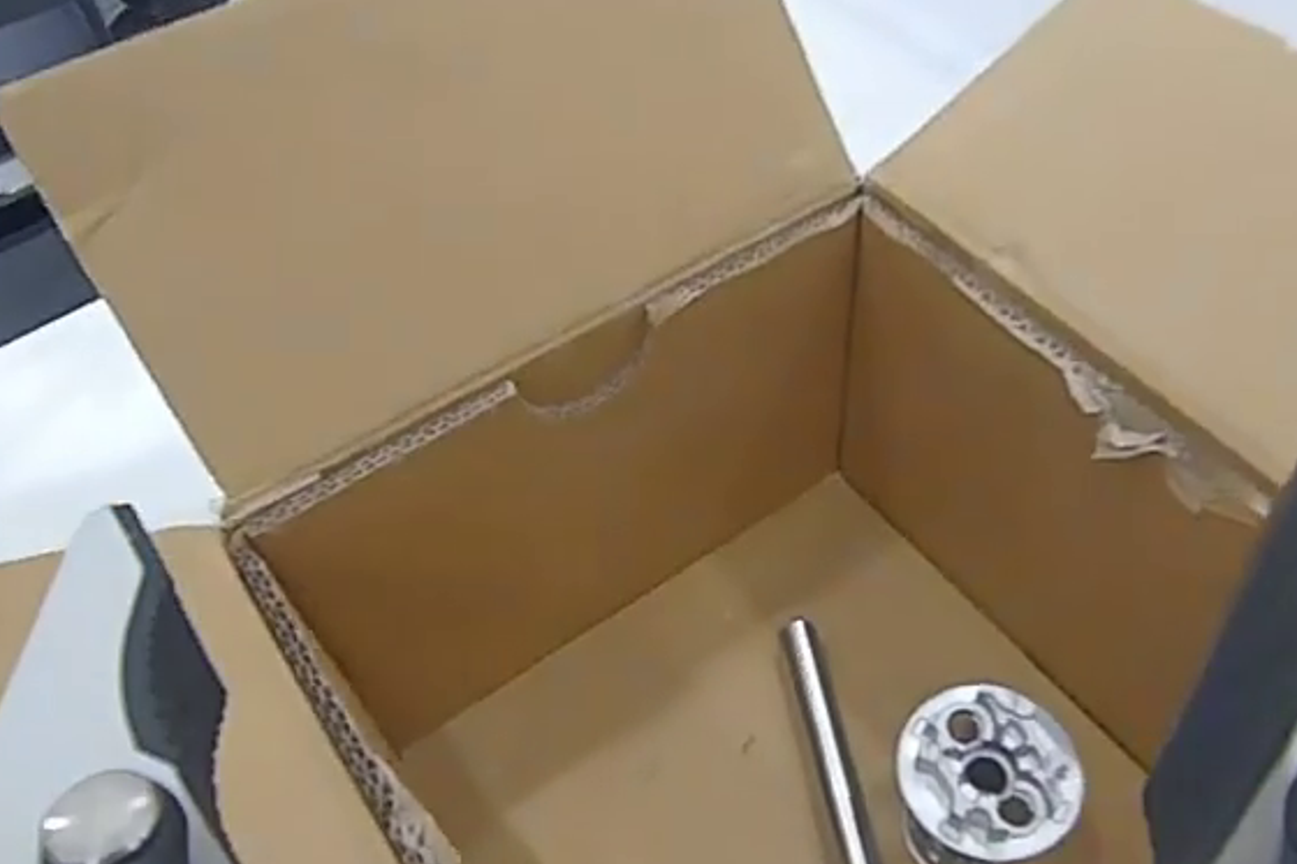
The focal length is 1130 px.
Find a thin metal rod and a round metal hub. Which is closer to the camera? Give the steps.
Thin metal rod: at (832, 765), depth ≈ 39.7 cm
Round metal hub: at (987, 786), depth ≈ 35.5 cm
Compare the depths: 35.5 < 39.7
Answer: round metal hub
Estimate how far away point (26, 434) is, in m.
0.52
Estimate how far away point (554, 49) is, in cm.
33.5
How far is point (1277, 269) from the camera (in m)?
0.33
